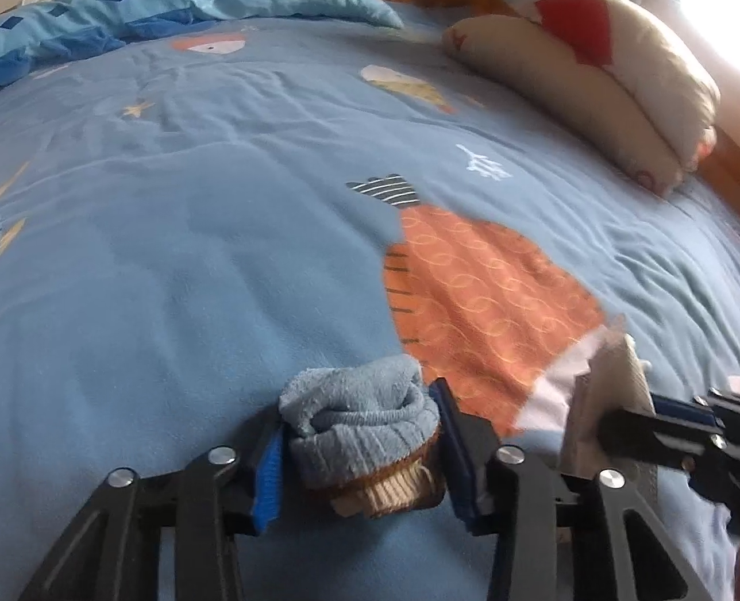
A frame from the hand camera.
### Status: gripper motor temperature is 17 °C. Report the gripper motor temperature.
The gripper motor temperature is 17 °C.

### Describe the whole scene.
The view looks across a bed covered in blue fabric printed with fish, starfish and other sea designs. In the foreground, black gripper jaws hold a bundle of grey-blue and brown cloth, and part of another gripper is at the right. Cushions in beige and red lie at the upper right, and patterned blue bedding is at the upper left.

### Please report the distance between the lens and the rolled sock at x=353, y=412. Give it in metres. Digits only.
0.09

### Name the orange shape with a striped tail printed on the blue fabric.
It is a fish.

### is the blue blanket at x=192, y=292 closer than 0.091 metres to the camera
no

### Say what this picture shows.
A black gripper holds a bundled piece of grey-blue fabric above a bed with a blue, sea-themed cover, while part of another gripper shows at the right.

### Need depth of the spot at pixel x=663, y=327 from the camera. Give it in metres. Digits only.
0.20

